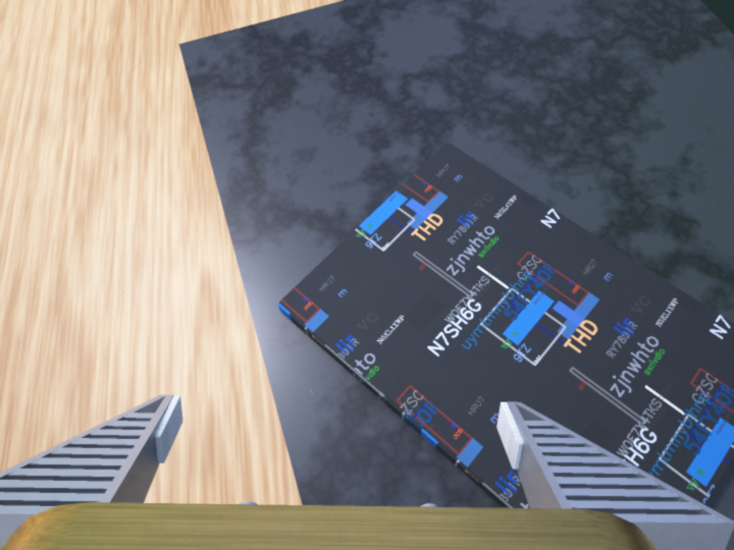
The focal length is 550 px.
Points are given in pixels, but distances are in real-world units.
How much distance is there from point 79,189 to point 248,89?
119 mm

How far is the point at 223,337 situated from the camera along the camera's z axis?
27.6cm

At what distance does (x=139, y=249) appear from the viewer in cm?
30.2

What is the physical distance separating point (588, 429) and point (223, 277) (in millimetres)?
190

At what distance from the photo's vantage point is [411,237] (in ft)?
0.932

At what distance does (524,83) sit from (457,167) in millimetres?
88

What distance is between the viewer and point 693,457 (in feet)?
0.752

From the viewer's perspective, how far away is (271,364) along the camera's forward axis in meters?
0.267

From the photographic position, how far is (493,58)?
1.167ft

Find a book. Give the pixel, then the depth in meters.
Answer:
[520, 327], 0.259 meters

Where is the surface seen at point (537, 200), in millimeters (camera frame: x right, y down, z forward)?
(90, -40, 291)

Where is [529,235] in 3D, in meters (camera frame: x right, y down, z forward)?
(0.083, -0.020, 0.281)

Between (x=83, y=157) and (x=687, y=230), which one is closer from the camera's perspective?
(x=687, y=230)

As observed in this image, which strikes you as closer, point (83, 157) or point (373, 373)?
point (373, 373)

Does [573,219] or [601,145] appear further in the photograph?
[601,145]

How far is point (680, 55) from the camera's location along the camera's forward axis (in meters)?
0.350

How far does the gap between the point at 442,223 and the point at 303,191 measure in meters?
0.083

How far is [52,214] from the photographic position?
1.034 ft
